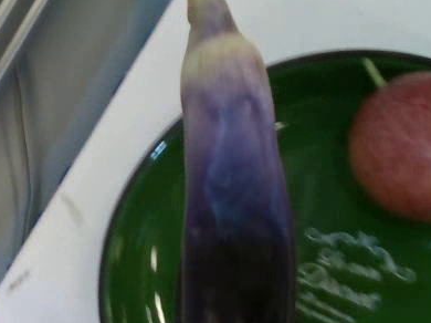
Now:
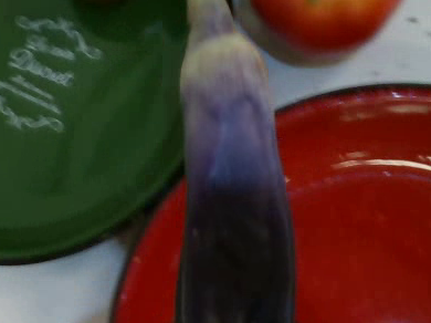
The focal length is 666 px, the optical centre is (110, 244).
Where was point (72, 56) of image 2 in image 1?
[377, 276]
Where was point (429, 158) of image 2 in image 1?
out of view
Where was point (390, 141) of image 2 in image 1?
out of view
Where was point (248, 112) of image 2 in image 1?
moved
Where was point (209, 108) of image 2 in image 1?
moved
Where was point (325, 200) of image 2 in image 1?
out of view
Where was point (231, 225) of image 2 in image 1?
moved
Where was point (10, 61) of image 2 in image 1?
[298, 276]
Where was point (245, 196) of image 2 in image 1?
moved
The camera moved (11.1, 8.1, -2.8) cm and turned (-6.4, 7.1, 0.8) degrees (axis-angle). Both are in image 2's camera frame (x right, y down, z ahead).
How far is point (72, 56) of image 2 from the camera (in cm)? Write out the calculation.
In image 1: (377, 276)
Lens distortion: small
With the camera's turn undone = (377, 276) rotated by (6.4, -7.1, -0.8) degrees = (285, 199)
Parallax in x = 285 - 72 = 213 px
Pixels from centre = 285 - 110 = 175 px
Depth = (focal length × move right - pixels from centre × move ahead) / parallax = (666 × 11.1 - 175 × (-2.8)) / 213 = (7392.6 - (-490)) / 213 = 7882.6 / 213 = 37.0 cm
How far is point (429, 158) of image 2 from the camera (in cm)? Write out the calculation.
In image 1: out of view, so can't triangulate
Estimated depth ≈ 31.0 cm
